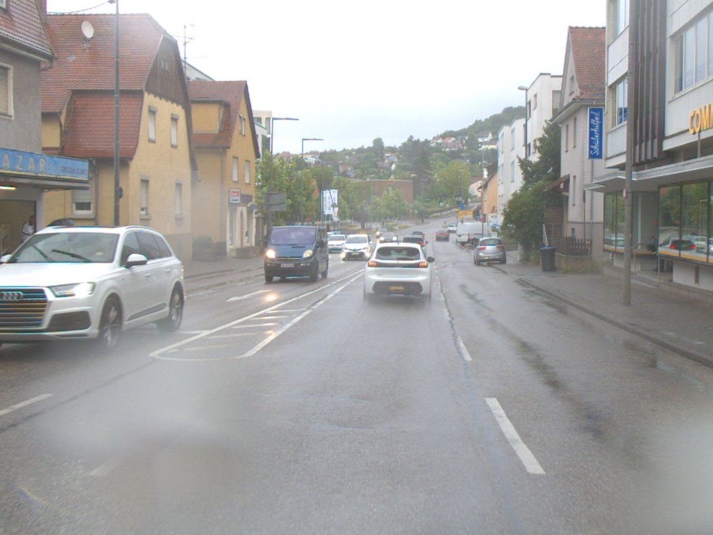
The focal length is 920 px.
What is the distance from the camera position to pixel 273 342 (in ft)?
46.9

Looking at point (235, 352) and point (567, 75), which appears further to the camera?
point (567, 75)

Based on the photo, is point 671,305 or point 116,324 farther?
point 671,305

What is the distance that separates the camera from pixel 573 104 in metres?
43.4

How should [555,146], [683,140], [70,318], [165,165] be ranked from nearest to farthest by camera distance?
[70,318], [683,140], [165,165], [555,146]

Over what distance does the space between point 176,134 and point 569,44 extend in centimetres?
2110

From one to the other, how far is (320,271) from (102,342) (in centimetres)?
2056

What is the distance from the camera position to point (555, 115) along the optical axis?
54.6 m

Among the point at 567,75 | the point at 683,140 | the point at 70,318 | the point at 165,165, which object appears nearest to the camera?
the point at 70,318

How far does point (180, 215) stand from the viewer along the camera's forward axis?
147 feet

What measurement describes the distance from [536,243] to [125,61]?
24032mm

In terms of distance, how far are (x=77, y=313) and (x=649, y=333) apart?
30.5 feet

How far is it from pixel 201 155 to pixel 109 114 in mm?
16448

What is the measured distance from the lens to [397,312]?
21.1m

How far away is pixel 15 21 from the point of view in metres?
27.9

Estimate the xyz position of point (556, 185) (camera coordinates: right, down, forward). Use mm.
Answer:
(10707, -4166, 48598)

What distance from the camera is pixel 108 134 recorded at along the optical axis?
38.2m

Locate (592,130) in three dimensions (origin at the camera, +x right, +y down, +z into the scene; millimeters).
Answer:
(9599, -5307, 36844)

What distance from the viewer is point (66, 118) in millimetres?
38290

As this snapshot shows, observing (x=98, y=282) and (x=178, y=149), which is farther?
(x=178, y=149)

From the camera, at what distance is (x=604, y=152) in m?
36.9

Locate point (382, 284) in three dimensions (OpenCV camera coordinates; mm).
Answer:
(604, 395, 21772)

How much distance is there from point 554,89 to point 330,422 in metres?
53.6
